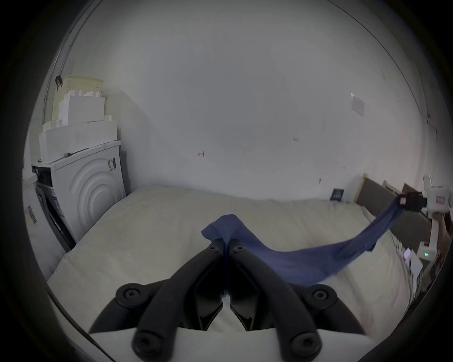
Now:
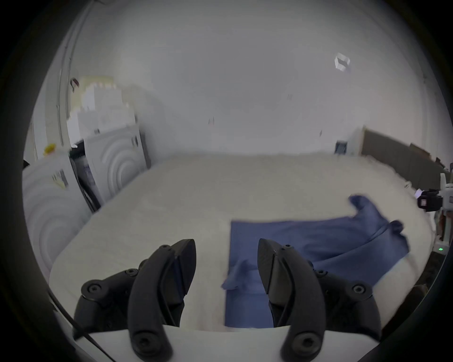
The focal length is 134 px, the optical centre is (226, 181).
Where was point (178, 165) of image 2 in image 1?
[155, 205]
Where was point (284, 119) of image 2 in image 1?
[284, 163]
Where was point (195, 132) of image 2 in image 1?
[180, 164]
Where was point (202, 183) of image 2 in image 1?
[176, 250]
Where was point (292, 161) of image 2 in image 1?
[284, 218]
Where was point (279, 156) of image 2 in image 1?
[271, 207]
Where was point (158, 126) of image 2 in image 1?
[142, 148]
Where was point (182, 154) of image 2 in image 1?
[164, 185]
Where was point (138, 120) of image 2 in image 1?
[121, 136]
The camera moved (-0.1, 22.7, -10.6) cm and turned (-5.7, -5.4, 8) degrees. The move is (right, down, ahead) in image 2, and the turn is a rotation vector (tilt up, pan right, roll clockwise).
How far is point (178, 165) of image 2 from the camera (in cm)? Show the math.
Same point in image 1: (155, 205)
Lens distortion: too large to triangulate
Depth by eye ≈ 84.0 cm
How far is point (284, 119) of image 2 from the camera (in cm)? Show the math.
Same point in image 1: (284, 163)
Lens distortion: too large to triangulate
Depth by eye ≈ 96.4 cm
